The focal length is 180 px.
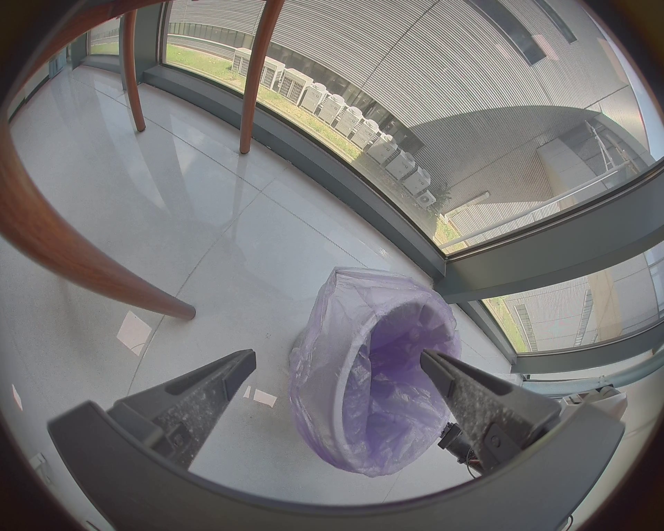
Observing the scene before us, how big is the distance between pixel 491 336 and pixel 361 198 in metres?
1.09

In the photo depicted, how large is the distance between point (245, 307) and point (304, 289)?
132 mm

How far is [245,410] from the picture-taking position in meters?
0.27

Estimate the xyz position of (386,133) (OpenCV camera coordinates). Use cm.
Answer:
(13.9, -34.2, 38.6)

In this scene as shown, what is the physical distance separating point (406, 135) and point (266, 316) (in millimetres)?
536

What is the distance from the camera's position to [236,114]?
0.37 meters

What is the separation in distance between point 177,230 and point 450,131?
0.65m

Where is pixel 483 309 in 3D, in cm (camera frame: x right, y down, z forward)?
(78.3, 22.3, 74.0)

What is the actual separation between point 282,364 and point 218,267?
235 mm

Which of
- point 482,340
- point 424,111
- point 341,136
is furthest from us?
point 482,340

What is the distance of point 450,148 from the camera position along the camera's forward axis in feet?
1.13

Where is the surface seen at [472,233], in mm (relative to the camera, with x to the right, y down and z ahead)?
(464, -108, 496)

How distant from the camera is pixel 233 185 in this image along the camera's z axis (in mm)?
374

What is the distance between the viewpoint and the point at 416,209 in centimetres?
53.1

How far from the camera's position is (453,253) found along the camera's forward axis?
0.59 meters

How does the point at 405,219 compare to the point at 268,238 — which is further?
the point at 405,219

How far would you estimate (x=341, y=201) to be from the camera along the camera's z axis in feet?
1.67

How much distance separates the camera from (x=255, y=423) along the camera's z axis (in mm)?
269

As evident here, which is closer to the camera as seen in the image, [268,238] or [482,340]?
[268,238]

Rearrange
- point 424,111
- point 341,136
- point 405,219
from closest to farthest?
point 424,111, point 341,136, point 405,219

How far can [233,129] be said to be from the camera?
1.319 ft

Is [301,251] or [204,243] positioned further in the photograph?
[301,251]

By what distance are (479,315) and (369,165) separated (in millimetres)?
835
